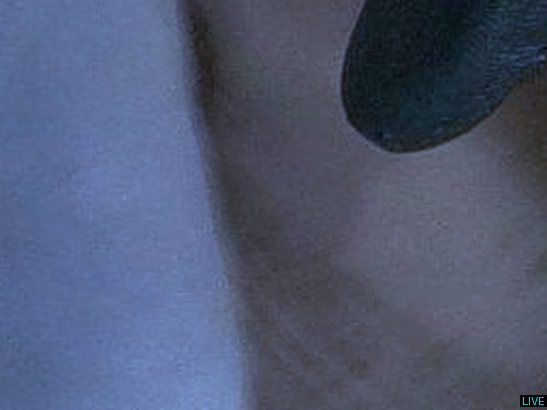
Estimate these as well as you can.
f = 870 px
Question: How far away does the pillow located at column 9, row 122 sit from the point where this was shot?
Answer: The pillow located at column 9, row 122 is at a depth of 35.1 centimeters.

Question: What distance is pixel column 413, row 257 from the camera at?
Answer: Pixel column 413, row 257 appears at a camera distance of 58.1 centimeters.

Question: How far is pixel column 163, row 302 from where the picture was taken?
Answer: From where the picture was taken, pixel column 163, row 302 is about 38.2 centimeters away.

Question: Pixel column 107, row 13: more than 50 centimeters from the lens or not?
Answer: no

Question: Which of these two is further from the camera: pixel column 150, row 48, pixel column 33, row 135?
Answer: Measured from the camera, the farther of pixel column 150, row 48 and pixel column 33, row 135 is pixel column 150, row 48.

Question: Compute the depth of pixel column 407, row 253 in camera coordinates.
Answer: The depth of pixel column 407, row 253 is 58.3 centimeters.

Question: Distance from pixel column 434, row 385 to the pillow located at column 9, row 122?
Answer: Between the pillow located at column 9, row 122 and pixel column 434, row 385, the distance is 38.4 centimeters.

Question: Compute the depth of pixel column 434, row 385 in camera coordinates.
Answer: The depth at pixel column 434, row 385 is 62.5 centimeters.

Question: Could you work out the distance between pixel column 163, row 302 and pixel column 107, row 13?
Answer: The 3D distance between pixel column 163, row 302 and pixel column 107, row 13 comes to 13.4 centimeters.

